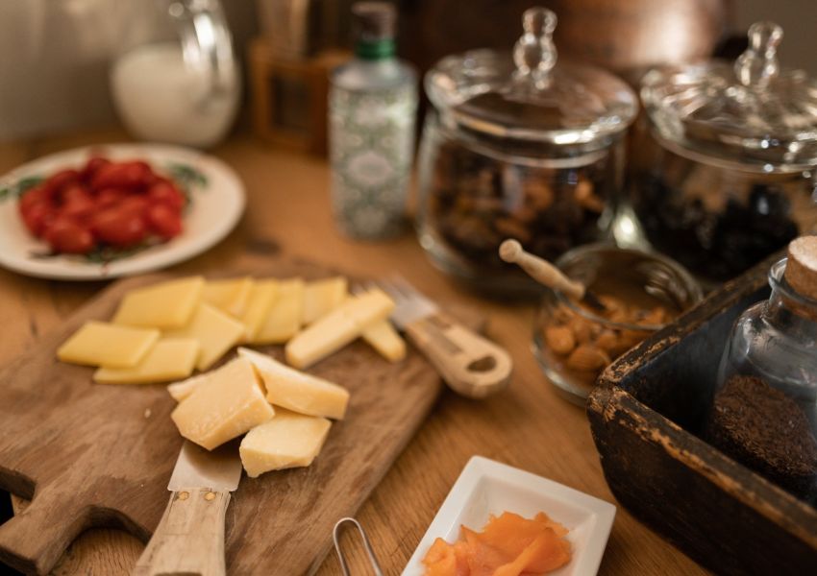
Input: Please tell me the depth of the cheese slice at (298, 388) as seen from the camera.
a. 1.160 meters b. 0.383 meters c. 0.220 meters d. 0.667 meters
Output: d
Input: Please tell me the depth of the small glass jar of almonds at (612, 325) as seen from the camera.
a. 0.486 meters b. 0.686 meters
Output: b
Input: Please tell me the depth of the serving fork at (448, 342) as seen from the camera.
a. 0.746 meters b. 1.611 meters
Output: a
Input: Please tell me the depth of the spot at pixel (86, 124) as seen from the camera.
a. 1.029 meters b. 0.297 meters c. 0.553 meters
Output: a
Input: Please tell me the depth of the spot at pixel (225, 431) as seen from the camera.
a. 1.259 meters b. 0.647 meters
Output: b
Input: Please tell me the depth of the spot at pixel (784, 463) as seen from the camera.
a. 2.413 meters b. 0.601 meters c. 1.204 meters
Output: b
